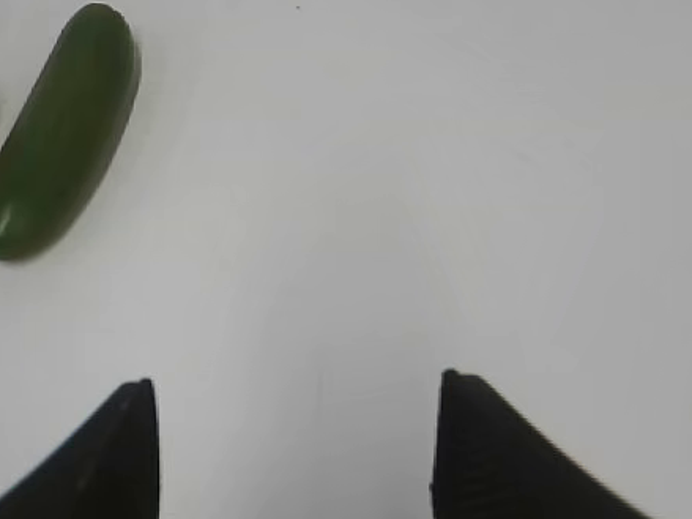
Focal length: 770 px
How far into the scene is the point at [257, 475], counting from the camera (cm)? 33.9 centimetres
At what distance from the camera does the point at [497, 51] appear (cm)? 51.4 centimetres
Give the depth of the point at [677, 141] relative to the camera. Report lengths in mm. 480 millimetres
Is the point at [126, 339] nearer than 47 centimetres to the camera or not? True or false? True
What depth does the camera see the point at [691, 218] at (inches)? 17.5 inches
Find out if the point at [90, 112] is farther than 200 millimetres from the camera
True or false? True
